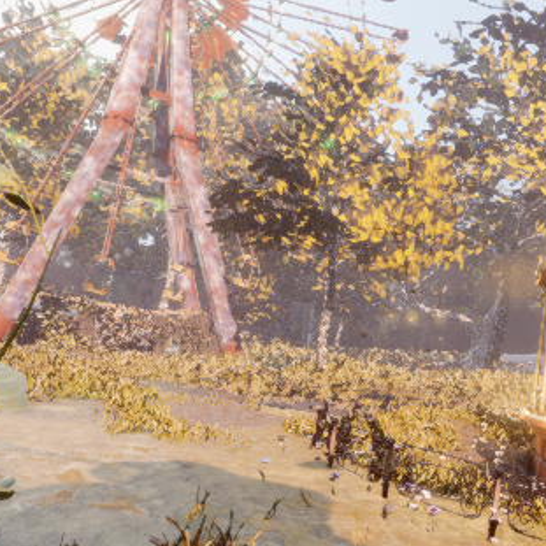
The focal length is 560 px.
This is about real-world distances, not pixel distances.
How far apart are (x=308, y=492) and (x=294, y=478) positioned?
2.76ft

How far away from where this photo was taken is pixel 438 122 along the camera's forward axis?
45.2 m

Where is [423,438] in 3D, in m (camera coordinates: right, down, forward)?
(4.29, 4.70, 15.06)

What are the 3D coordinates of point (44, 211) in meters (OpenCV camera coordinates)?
(-19.65, -4.97, 53.23)

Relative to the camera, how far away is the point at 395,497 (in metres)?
8.82

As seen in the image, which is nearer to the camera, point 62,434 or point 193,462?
point 193,462

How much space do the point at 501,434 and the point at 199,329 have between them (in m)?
29.2

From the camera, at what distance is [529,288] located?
62.4 meters

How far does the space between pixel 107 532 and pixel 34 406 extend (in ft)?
27.9

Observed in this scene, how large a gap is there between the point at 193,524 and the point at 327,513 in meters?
2.00

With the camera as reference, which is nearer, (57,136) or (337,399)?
(337,399)

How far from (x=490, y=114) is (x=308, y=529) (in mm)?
51179

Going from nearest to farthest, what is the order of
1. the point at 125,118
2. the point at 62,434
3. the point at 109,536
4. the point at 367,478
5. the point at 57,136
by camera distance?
the point at 109,536
the point at 367,478
the point at 62,434
the point at 125,118
the point at 57,136

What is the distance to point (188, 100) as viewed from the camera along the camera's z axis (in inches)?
1634

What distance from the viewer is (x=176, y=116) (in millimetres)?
41024

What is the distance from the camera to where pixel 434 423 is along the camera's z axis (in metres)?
15.6

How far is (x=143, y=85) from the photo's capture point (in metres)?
42.5

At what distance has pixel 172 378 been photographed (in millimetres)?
29623

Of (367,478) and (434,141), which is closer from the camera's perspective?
(367,478)

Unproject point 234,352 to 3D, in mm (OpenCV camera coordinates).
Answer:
(-2540, 5769, 39881)

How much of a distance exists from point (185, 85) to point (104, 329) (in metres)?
17.7

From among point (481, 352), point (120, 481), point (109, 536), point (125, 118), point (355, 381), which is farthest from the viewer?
point (481, 352)

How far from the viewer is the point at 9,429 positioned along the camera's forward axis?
1139 centimetres
